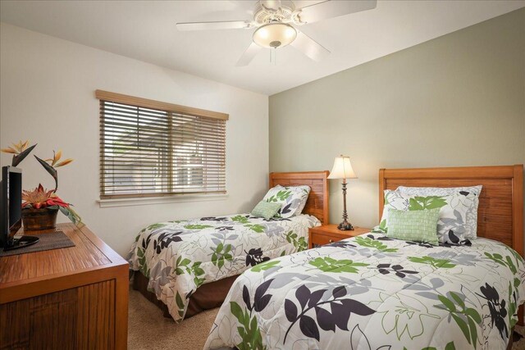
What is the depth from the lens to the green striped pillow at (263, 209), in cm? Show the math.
Edge pixels: (250, 213), (281, 204)
Physical span across the line of sight ≈ 39.9 cm
Span in the image = sqrt((281 - 250)^2 + (213 - 204)^2) = 32 px
Focal length ≈ 270 px
Depth = focal length * physical span / span in the image = 270 * 39.9 / 32 = 336.7 cm
